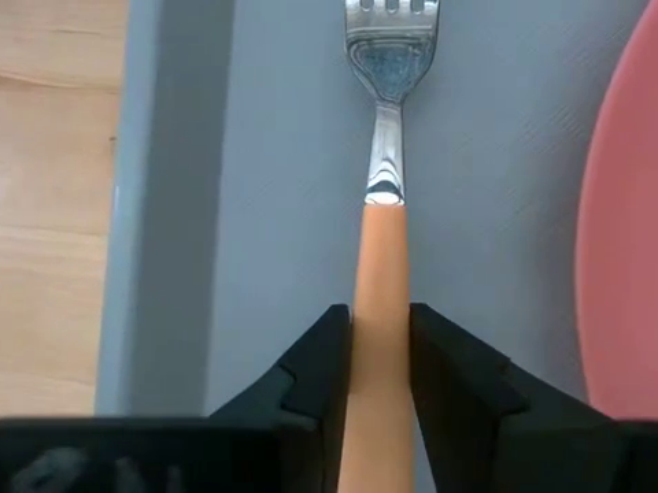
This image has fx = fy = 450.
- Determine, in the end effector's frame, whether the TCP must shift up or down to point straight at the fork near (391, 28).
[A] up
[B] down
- [A] up
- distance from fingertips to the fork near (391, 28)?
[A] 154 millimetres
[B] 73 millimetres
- [B] 73 millimetres
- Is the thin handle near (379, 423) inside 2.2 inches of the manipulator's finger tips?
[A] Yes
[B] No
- [A] Yes
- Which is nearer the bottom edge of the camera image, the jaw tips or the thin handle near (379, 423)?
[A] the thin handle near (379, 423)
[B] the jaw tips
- [A] the thin handle near (379, 423)
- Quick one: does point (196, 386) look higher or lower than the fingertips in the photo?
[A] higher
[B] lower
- [B] lower
